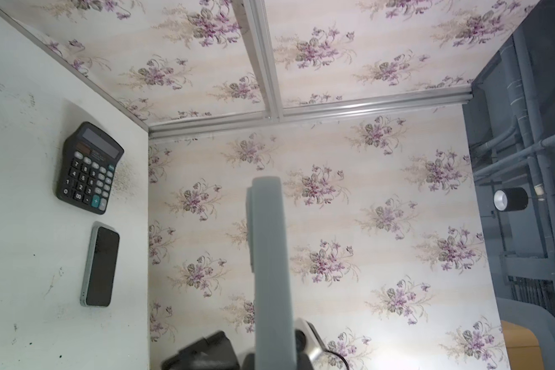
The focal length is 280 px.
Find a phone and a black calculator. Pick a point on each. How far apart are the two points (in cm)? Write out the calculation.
Phone: pixel (101, 262), depth ≈ 58.3 cm
Black calculator: pixel (93, 153), depth ≈ 56.1 cm
Gap across the image ≈ 20.6 cm
Depth gap = 58.3 − 56.1 = 2.2 cm
Straight-line distance = √(gap across the image² + depth gap²) = √(20.6² + 2.2²) = 20.7 cm
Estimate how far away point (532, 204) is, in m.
2.219
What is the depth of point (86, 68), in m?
0.614
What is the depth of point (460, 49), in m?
0.675
